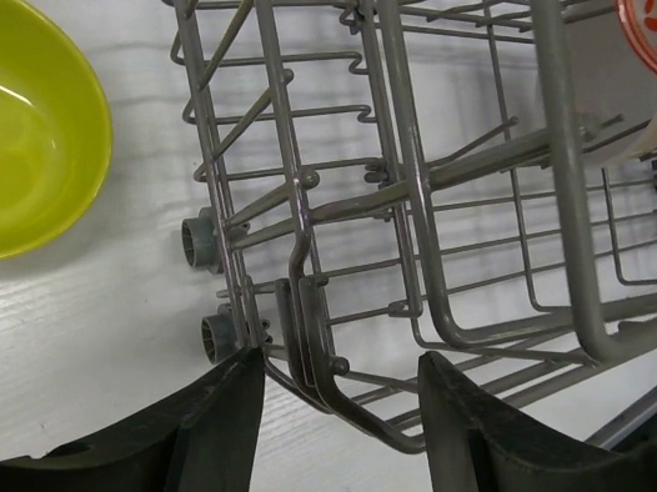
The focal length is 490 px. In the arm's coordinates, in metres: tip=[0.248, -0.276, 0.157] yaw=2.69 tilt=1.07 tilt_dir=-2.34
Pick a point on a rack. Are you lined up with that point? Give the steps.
Rack: at (226, 227)
Spot straight below the gripper: (342, 359)
Error right in the picture ≈ -0.018 m
Error up in the picture ≈ 0.056 m
Picture right, in the arm's axes = (cos(yaw), sin(yaw)) = (cos(2.69), sin(2.69)) = (-0.900, 0.436)
Picture up, in the arm's axes = (-sin(yaw), cos(yaw)) = (-0.436, -0.900)
Move = error right × picture right + error up × picture up = -0.018 × (-0.900, 0.436) + 0.056 × (-0.436, -0.900) = (-0.008, -0.058) m
Goal = tip + move = (0.248, -0.276) + (-0.008, -0.058) = (0.240, -0.334) m
Distance to move = √((-0.008)² + (-0.058)²) = 0.059 m
Lined up (within 0.02 m)? 0.059 ≥ 0.02, so no
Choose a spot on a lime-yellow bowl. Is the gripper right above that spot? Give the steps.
Lime-yellow bowl: at (35, 119)
Spot straight below the gripper: (342, 359)
Error right in the picture ≈ -0.095 m
Error up in the picture ≈ 0.113 m
Picture right, in the arm's axes = (cos(yaw), sin(yaw)) = (cos(2.69), sin(2.69)) = (-0.900, 0.436)
Picture up, in the arm's axes = (-sin(yaw), cos(yaw)) = (-0.436, -0.900)
Move = error right × picture right + error up × picture up = -0.095 × (-0.900, 0.436) + 0.113 × (-0.436, -0.900) = (0.036, -0.143) m
Goal = tip + move = (0.248, -0.276) + (0.036, -0.143) = (0.284, -0.419) m
Distance to move = √(0.036² + (-0.143)²) = 0.147 m
Lined up (within 0.02 m)? 0.147 ≥ 0.02, so no
